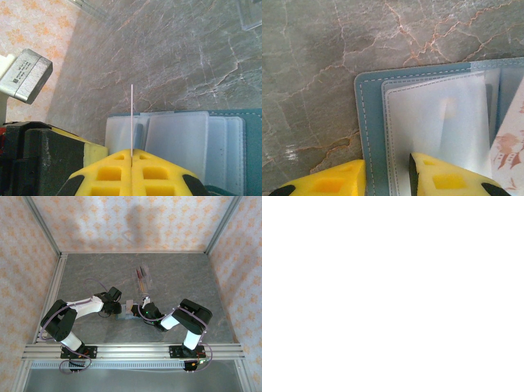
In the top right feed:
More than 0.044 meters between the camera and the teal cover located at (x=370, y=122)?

yes

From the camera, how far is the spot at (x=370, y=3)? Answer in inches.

approximately 3.2 inches

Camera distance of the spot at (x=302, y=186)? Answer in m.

approximately 0.064 meters

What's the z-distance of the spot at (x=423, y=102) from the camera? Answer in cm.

approximately 9.5 centimeters

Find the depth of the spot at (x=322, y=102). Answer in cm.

approximately 8.5 centimeters

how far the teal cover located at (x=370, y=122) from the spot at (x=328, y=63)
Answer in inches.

approximately 1.3 inches

